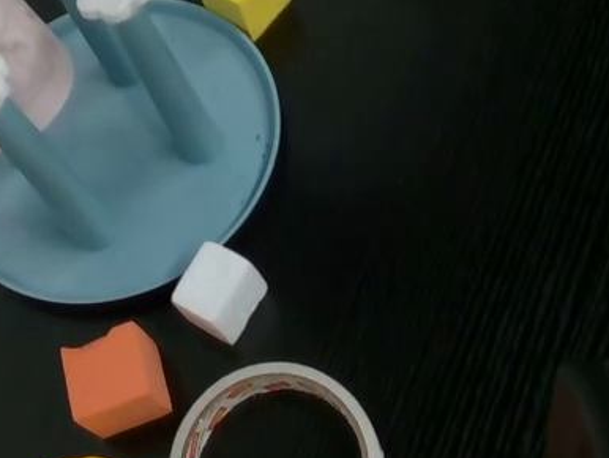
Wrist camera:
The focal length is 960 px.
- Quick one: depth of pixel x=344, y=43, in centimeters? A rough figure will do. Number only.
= 54
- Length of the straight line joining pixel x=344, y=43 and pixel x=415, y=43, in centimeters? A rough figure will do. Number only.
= 4
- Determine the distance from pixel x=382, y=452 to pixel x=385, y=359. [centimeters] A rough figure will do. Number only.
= 4
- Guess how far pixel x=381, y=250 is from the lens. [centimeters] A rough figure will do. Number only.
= 47
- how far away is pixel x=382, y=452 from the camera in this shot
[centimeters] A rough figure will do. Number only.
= 43
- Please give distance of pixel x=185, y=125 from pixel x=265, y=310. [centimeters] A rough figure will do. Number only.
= 10
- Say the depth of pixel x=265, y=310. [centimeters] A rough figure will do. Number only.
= 47
